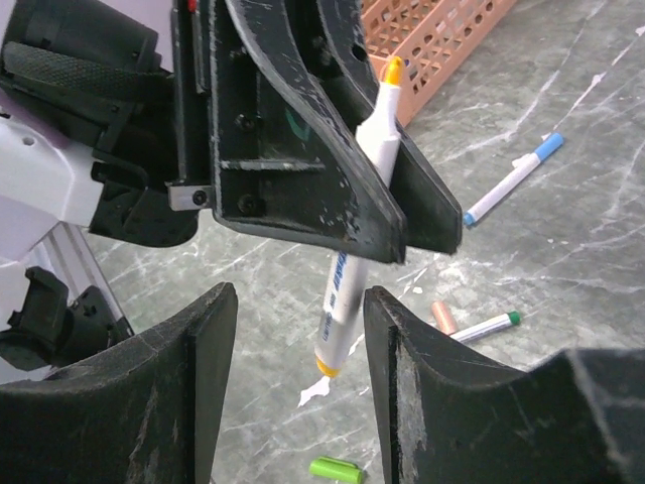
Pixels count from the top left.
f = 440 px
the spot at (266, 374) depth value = 0.426 m
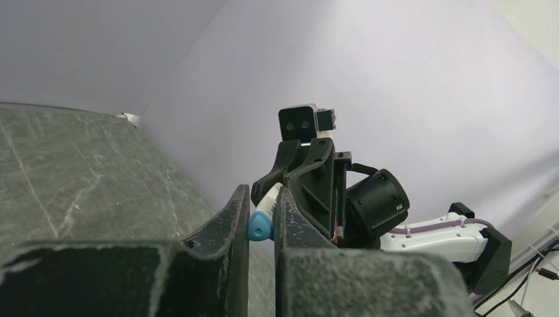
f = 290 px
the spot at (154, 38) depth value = 0.718 m
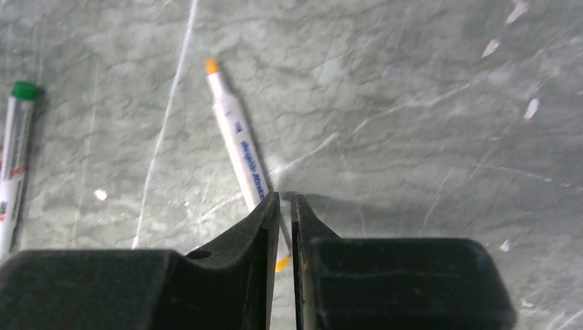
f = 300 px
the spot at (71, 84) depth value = 0.159 m
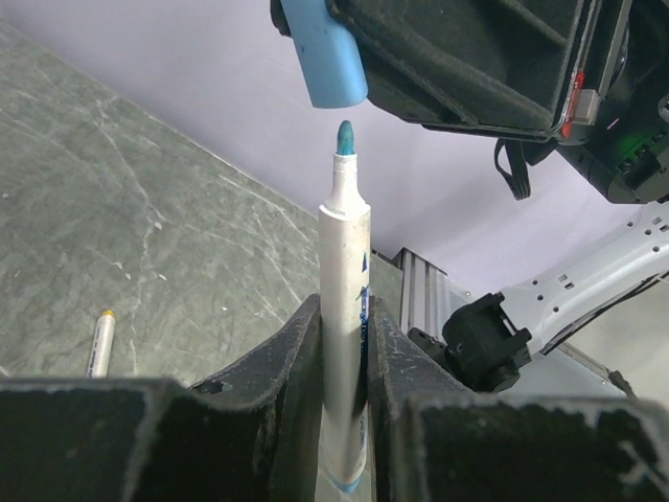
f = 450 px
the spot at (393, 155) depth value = 0.683 m
